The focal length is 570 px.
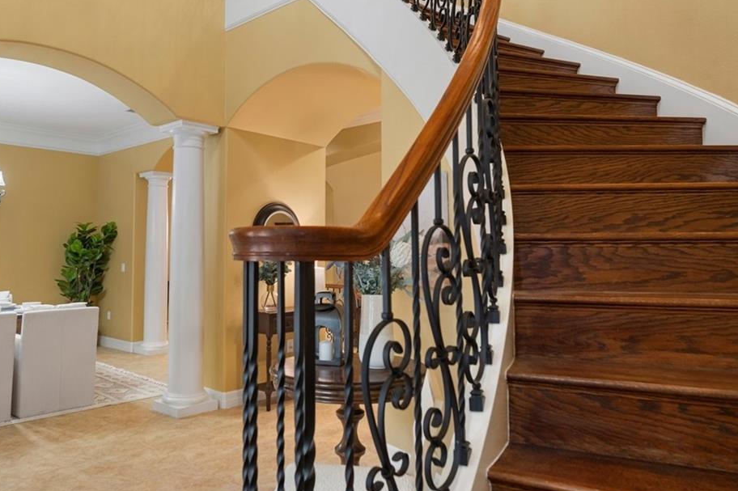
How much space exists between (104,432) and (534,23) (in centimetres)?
410

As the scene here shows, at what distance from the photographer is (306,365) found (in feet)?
3.22

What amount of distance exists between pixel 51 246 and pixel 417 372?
7.67 m

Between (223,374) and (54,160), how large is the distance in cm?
480

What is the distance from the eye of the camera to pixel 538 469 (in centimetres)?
135

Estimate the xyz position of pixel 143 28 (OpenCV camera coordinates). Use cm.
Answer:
(-169, -163, 412)

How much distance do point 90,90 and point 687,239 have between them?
5.67 meters

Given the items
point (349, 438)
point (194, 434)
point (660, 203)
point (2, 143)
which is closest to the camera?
point (349, 438)

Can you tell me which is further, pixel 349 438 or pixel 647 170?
pixel 647 170

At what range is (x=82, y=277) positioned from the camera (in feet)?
24.2

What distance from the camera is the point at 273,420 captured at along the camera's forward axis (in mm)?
4843

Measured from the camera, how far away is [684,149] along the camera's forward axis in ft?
7.54

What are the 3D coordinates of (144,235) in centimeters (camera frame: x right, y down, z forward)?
(-296, -14, 737)

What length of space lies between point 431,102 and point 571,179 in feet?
3.47

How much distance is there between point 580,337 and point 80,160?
25.8 ft

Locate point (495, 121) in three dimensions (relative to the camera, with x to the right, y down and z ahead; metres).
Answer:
(0.39, -0.39, 1.81)

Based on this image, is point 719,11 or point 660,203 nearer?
point 660,203

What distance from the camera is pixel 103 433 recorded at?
3989 millimetres

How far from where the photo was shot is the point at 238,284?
483 centimetres

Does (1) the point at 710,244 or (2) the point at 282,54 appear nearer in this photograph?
(1) the point at 710,244

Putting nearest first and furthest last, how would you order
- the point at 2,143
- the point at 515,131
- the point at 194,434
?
the point at 515,131, the point at 194,434, the point at 2,143

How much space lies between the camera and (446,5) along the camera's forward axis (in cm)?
292

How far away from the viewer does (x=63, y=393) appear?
14.9 feet
